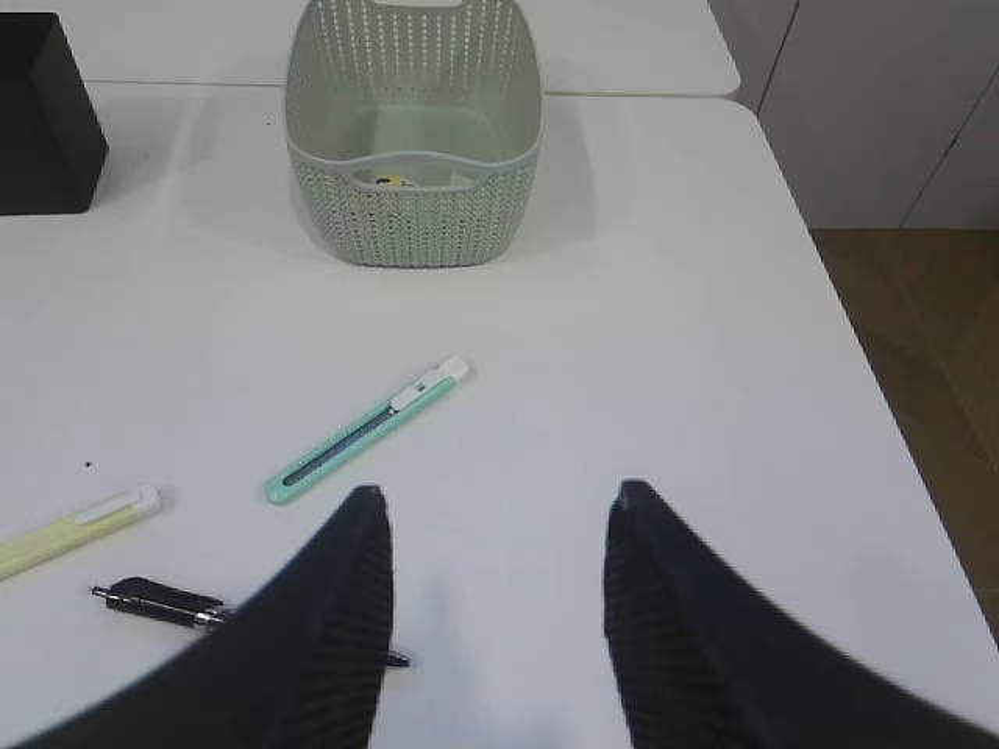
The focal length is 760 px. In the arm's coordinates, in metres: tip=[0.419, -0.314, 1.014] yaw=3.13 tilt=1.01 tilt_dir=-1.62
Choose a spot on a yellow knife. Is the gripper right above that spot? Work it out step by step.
Yellow knife: pixel (78, 529)
Where the gripper would land: (456, 728)
Offset right in the image ~ -0.177 m
Offset up in the image ~ 0.087 m
Image right, in the arm's axes = (cos(yaw), sin(yaw)) = (cos(3.13), sin(3.13)) = (-1.000, 0.012)
Image up, in the arm's axes = (-sin(yaw), cos(yaw)) = (-0.012, -1.000)
Move = offset right * image right + offset up * image up = -0.177 * (-1.000, 0.012) + 0.087 * (-0.012, -1.000) = (0.176, -0.089) m
New position = tip + move = (0.419, -0.314) + (0.176, -0.089) = (0.595, -0.403) m
Distance to move = sqrt(0.176**2 + (-0.089)**2) = 0.197 m
Lined up (within 0.02 m)? 0.197 >= 0.02, so no
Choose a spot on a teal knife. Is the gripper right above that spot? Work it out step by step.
Teal knife: pixel (369, 433)
Where the gripper would land: (456, 728)
Offset right in the image ~ -0.048 m
Offset up in the image ~ 0.141 m
Image right, in the arm's axes = (cos(yaw), sin(yaw)) = (cos(3.13), sin(3.13)) = (-1.000, 0.012)
Image up, in the arm's axes = (-sin(yaw), cos(yaw)) = (-0.012, -1.000)
Move = offset right * image right + offset up * image up = -0.048 * (-1.000, 0.012) + 0.141 * (-0.012, -1.000) = (0.046, -0.142) m
New position = tip + move = (0.419, -0.314) + (0.046, -0.142) = (0.465, -0.456) m
Distance to move = sqrt(0.046**2 + (-0.142)**2) = 0.149 m
Lined up (within 0.02 m)? 0.149 >= 0.02, so no
